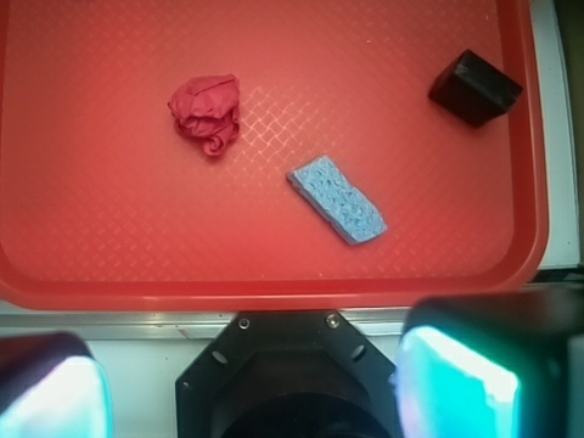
camera-to-point at (x=268, y=73) distance: 0.290 meters.
the point at (x=378, y=159) camera distance: 0.299 meters.
the tray at (x=130, y=222) range from camera: 0.274 meters.
